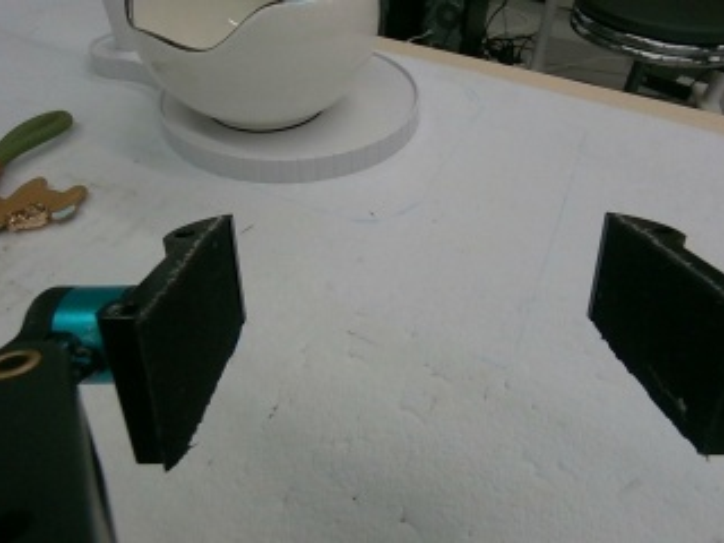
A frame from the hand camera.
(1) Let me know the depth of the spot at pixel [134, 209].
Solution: 25.6 centimeters
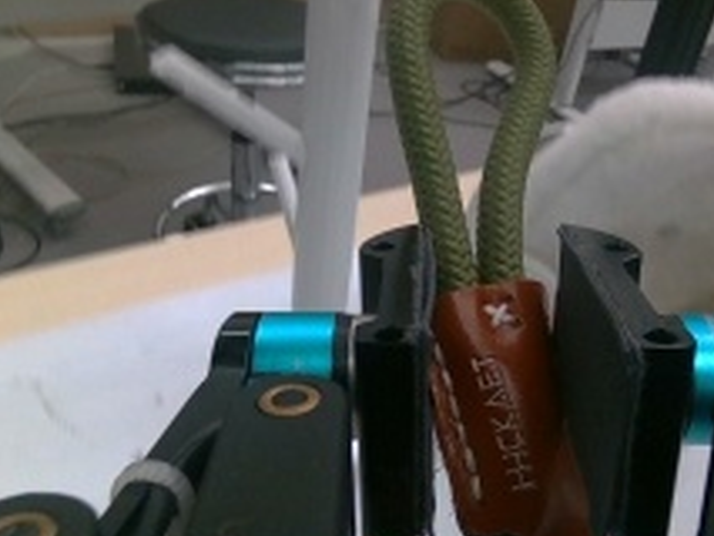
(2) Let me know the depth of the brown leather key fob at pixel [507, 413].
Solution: 9.9 centimeters
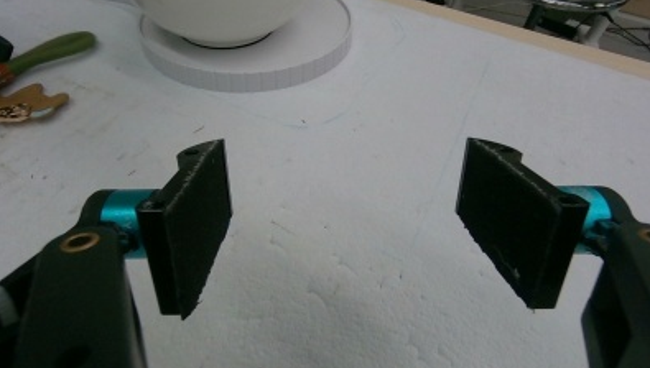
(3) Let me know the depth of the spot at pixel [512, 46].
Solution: 30.0 centimeters
